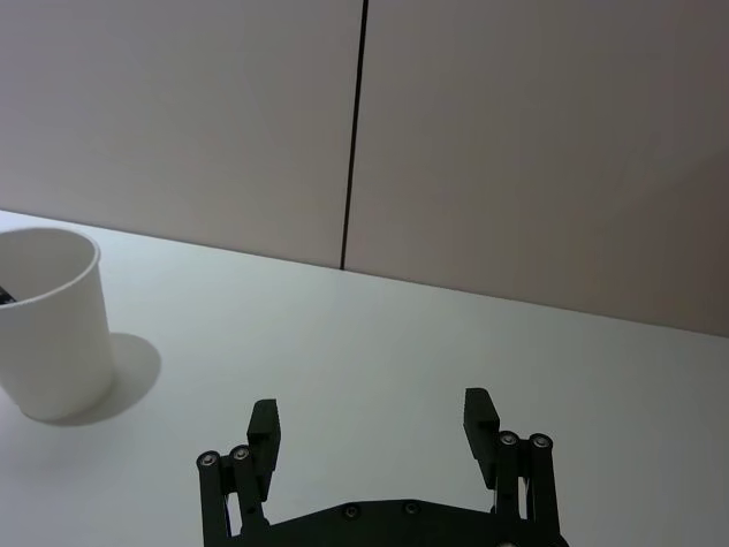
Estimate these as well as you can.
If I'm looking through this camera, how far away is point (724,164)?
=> 35.2 centimetres
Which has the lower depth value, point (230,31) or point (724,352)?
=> Point (230,31)
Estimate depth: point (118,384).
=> 35.3 centimetres
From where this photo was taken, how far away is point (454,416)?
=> 36.5 centimetres
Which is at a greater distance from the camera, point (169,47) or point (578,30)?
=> Point (169,47)
